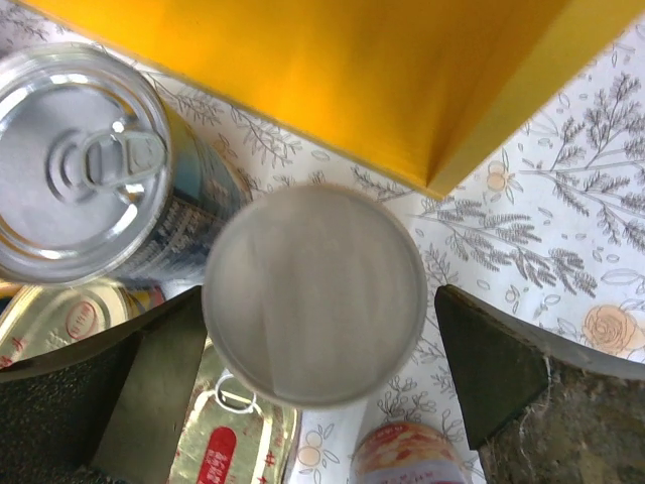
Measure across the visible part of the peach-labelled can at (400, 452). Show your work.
Real size ~ 5.4 cm
Opposite edges: (355, 452), (457, 452)
Apparent size = 457 - 355 = 102 px
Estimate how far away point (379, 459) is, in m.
0.190
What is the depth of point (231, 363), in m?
0.112
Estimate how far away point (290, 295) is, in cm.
11.2
